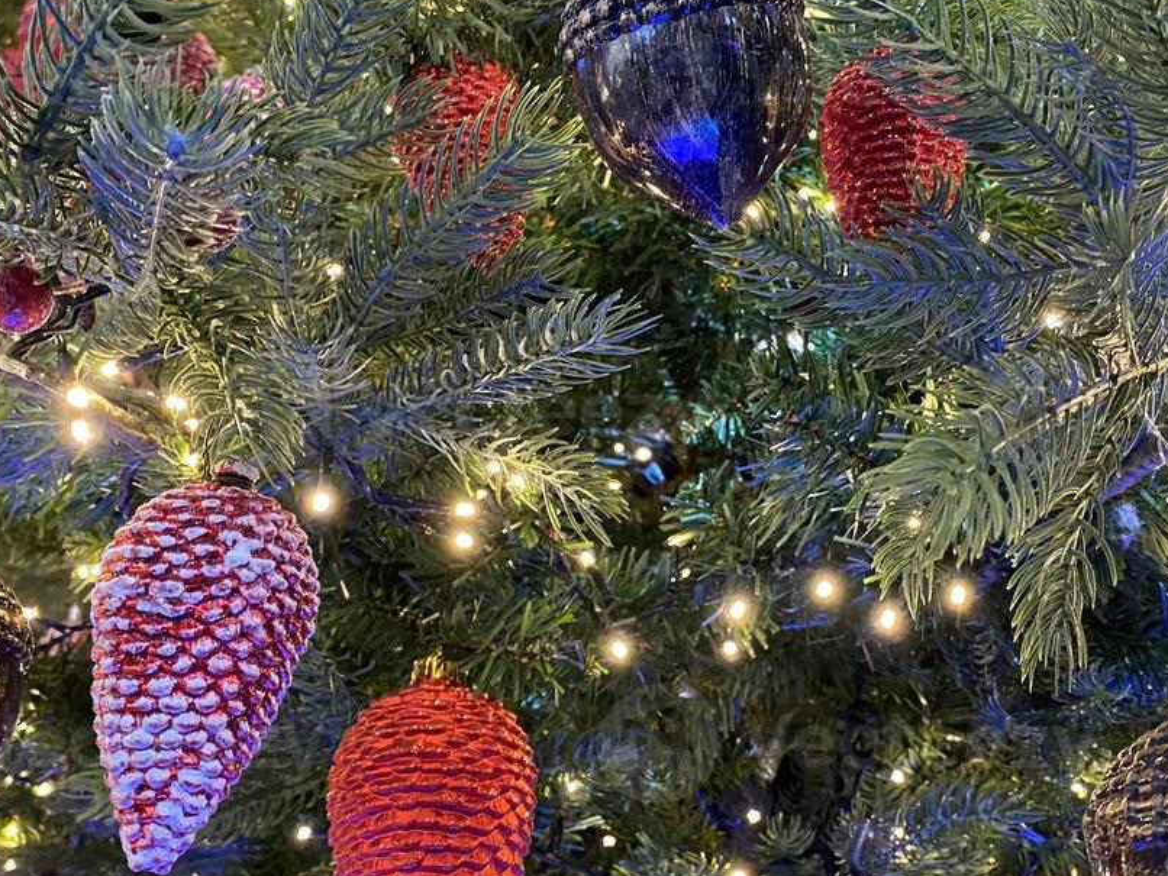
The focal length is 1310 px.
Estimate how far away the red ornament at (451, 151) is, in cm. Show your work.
Endpoints: (467, 58), (478, 266)
True size ~ 9.1 cm
Size in the image = sqrt((478 - 467)**2 + (266 - 58)**2) = 208 px
Distance = focal length * true size / size in the image = 1310 * 9.1 / 208 = 57.3 cm
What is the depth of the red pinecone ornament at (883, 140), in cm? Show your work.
Endpoints: (864, 63), (864, 238)
True size ~ 7.2 cm
Size in the image = 238 - 63 = 175 px
Distance = focal length * true size / size in the image = 1310 * 7.2 / 175 = 53.9 cm
